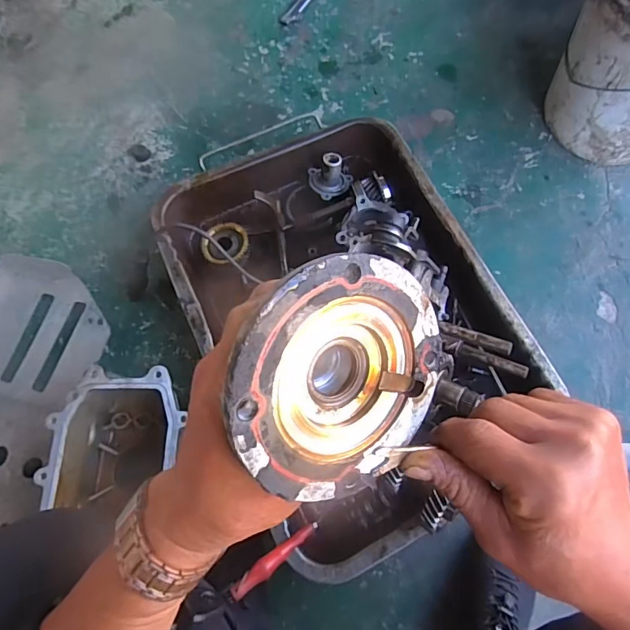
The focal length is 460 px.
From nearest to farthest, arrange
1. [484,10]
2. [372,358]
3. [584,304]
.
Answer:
[372,358]
[584,304]
[484,10]

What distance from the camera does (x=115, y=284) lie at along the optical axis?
2.702 ft

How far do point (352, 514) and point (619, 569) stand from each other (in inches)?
19.31

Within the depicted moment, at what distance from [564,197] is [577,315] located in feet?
0.758

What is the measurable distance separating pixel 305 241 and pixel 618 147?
0.597m

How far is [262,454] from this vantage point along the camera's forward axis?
7.72 inches

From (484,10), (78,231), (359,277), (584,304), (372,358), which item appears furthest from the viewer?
(484,10)

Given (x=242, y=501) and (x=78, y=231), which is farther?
(x=78, y=231)

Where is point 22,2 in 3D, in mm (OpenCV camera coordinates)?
(-634, -690, 1040)

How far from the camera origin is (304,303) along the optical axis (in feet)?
0.619

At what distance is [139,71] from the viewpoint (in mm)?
963

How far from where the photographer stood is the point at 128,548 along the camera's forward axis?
24.0cm

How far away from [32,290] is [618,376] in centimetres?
98.4

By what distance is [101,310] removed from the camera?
78.4 cm

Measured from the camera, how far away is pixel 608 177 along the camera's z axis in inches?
31.63

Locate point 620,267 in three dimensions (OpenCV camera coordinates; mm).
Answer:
(552, -87, 756)

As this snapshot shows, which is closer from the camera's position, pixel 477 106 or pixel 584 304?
pixel 584 304

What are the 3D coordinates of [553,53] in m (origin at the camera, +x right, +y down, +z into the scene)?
(0.496, -0.545, 0.860)

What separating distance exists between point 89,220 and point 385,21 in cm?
74.3

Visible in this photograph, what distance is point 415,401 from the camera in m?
0.238

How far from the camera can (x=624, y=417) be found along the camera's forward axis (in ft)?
2.280

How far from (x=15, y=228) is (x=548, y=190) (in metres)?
0.992

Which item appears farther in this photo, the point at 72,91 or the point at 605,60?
the point at 72,91
